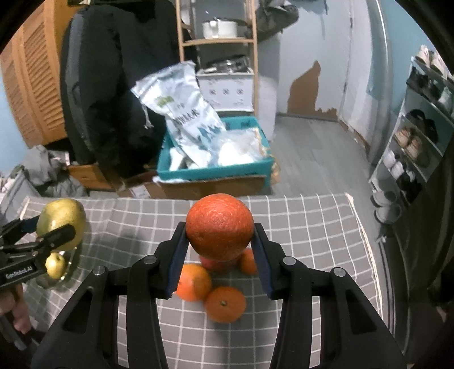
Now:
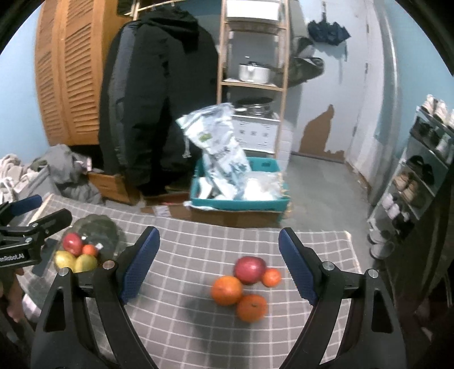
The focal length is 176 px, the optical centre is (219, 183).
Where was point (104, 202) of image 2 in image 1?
[88, 193]
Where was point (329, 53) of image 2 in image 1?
[308, 8]
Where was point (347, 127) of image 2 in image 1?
[337, 83]
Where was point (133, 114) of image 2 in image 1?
[88, 95]
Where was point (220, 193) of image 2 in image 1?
[192, 162]
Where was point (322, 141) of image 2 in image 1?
[311, 99]
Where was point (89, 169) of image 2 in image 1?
[68, 163]
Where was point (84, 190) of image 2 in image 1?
[66, 185]
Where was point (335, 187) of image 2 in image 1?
[330, 147]
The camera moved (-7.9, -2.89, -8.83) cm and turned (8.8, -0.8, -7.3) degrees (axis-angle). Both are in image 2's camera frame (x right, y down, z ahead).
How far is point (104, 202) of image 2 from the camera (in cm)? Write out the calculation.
Match in image 1: (88, 193)
Lens distortion: too large to triangulate
Estimated depth ≈ 101.6 cm
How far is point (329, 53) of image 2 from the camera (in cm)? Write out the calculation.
Match in image 1: (308, 8)
Lens distortion: too large to triangulate
Estimated depth ≈ 96.7 cm
